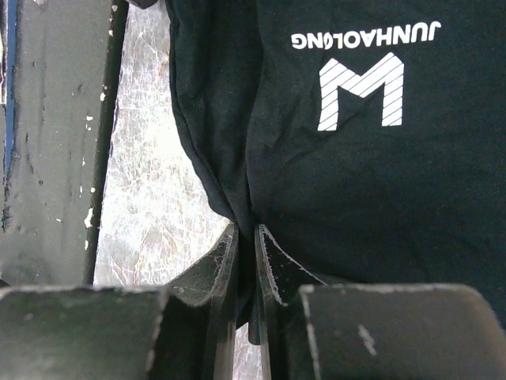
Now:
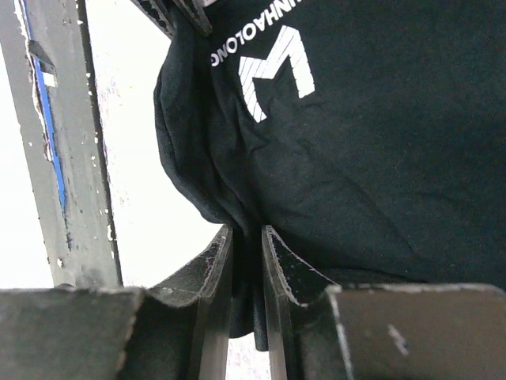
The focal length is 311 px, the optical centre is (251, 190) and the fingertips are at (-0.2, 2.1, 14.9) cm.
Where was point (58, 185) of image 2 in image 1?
[6, 141]
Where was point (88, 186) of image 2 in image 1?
[65, 152]
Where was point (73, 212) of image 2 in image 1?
[23, 181]
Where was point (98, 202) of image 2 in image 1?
[80, 176]
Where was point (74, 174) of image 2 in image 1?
[42, 132]
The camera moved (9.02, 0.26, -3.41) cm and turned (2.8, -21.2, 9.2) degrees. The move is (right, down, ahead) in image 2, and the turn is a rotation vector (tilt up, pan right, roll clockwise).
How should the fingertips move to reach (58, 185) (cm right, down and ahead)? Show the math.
Same point in image 1: (6, 141)
Lens distortion: small
Without the rotation = (6, 141) rotated by (-2.8, 21.2, -9.2) degrees = (153, 188)
Disparity in x = 153 − 58 = 95 px
Pixels from centre = 153 − 251 = -98 px
Depth = (focal length × move right − pixels from centre × move ahead) ÷ disparity = (311 × 9.02 − (-98) × (-3.41)) ÷ 95 = (2805.22 − 334.18) ÷ 95 = 2471.04 ÷ 95 = 26.0 cm
Right of the camera ≈ -16.3 cm
Down from the camera ≈ -0.4 cm
Offset = (right, down, depth) − fingertips = (-16.3, -0.4, 26.0) − (-0.2, 2.1, 14.9) = (-16.1, -2.5, 11.1) cm
Between the fingers? no
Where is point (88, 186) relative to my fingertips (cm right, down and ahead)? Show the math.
Same point in image 1: (65, 152)
Lens distortion: small
Without the rotation = (65, 152) rotated by (-2.8, 21.2, -9.2) degrees = (196, 189)
Disparity in x = 196 − 88 = 108 px
Pixels from centre = 196 − 251 = -55 px
Depth = (focal length × move right − pixels from centre × move ahead) ÷ disparity = (311 × 9.02 − (-55) × (-3.41)) ÷ 108 = (2805.22 − 187.55) ÷ 108 = 2617.67 ÷ 108 = 24.2 cm
Right of the camera ≈ -12.8 cm
Down from the camera ≈ -0.3 cm
Offset = (right, down, depth) − fingertips = (-12.8, -0.3, 24.2) − (-0.2, 2.1, 14.9) = (-12.6, -2.4, 9.3) cm
Between the fingers? no
